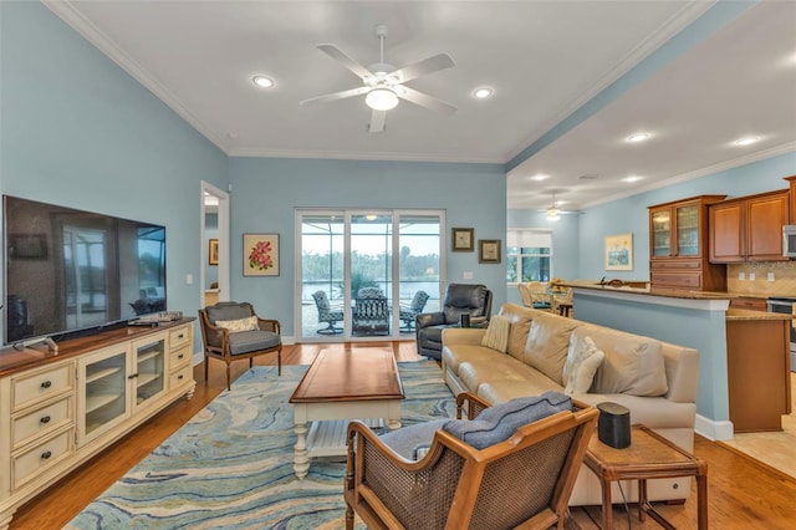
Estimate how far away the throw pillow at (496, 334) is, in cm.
335.2
